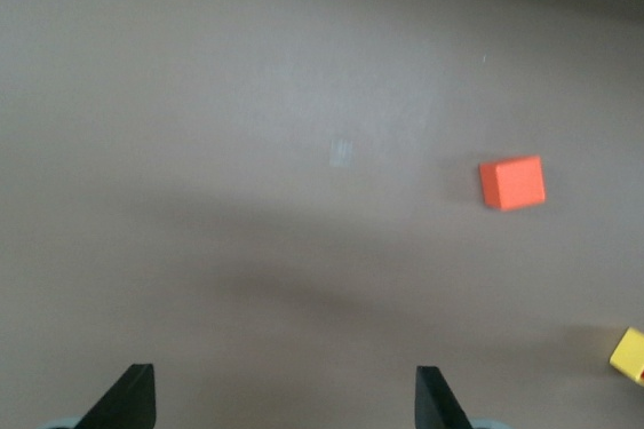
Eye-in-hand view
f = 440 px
Operator: Tell me how far into the scene the orange cube sits, measured from the camera.
Robot: Roughly 47.8 cm
Operator: Where is the orange cube left-right relative to the gripper fingers, and how far?
Robot: Right by 22.4 cm
